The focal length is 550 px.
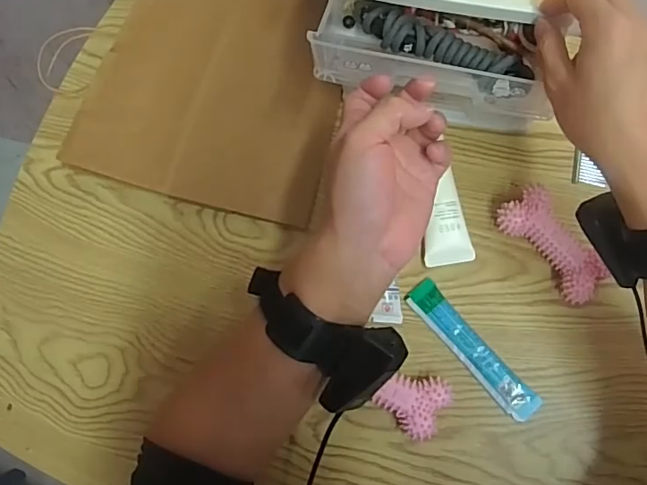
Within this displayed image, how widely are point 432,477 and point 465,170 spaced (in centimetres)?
29.0

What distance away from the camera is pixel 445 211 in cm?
48.8

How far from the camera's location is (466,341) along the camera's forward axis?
0.468 metres

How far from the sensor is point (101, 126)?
54.2 centimetres

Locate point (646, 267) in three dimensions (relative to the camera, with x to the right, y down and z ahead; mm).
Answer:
(204, 25, 314)

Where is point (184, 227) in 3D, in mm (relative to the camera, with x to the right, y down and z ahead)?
(-137, -11, 538)

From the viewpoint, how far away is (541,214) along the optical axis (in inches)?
18.15

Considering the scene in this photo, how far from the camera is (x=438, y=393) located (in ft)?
1.447

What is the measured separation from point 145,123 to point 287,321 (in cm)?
29.3

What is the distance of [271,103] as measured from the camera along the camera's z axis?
0.541 metres

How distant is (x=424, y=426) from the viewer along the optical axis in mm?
435

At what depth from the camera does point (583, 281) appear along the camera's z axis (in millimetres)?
442

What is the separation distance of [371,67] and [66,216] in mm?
375

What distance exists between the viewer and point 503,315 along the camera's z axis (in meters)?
0.472

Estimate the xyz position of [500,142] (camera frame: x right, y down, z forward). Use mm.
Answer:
(174, -97, 519)
